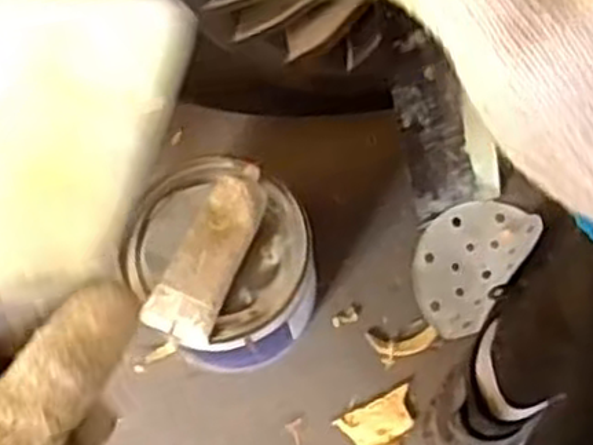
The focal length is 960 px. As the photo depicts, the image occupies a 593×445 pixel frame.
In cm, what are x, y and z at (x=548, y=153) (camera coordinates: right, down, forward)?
(6.5, -1.8, 24.2)

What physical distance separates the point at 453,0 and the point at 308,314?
2.246 feet

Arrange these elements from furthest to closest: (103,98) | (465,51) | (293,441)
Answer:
(293,441) > (103,98) > (465,51)

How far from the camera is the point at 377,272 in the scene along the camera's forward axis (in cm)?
91.0

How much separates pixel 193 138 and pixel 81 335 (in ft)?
2.233

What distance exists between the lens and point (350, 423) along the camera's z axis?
876mm

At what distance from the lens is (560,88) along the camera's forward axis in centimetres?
23.0

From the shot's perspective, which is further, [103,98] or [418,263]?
[418,263]

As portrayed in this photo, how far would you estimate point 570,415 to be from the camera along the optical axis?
48.4 centimetres

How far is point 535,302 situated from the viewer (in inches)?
27.04

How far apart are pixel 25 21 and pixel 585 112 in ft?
0.502

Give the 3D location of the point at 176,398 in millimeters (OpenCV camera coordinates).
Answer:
(-110, 163, 908)

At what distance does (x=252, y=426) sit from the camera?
0.888 m

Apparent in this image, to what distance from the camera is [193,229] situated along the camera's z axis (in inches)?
30.03

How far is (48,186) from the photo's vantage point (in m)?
0.297

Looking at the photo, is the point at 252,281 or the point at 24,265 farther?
the point at 252,281

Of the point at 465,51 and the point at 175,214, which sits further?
the point at 175,214

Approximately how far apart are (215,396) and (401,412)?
0.172m

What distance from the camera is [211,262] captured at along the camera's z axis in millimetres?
751

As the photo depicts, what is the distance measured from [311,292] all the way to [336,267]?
0.148 feet

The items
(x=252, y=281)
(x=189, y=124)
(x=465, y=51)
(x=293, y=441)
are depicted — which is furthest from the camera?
(x=189, y=124)

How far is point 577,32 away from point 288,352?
0.699 meters

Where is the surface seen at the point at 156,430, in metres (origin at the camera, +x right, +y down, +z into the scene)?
(-0.129, 0.193, 0.913)
